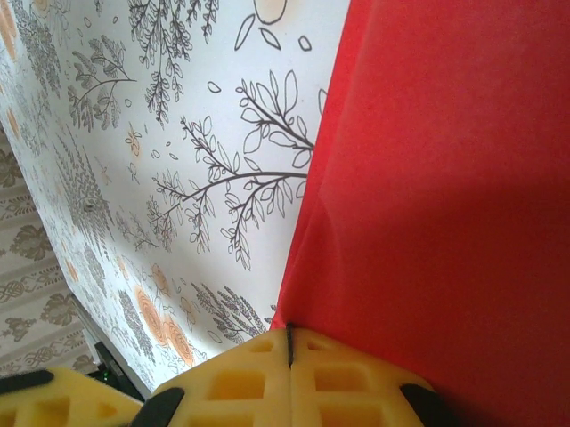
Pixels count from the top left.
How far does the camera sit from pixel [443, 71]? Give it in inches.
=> Around 1.7 in
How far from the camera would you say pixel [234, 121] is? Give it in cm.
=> Around 8.3 cm
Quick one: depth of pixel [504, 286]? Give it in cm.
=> Around 4.8 cm
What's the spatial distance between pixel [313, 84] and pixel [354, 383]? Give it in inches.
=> Around 2.3 in
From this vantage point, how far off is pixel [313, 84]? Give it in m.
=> Around 0.062 m
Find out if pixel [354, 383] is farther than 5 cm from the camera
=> Yes
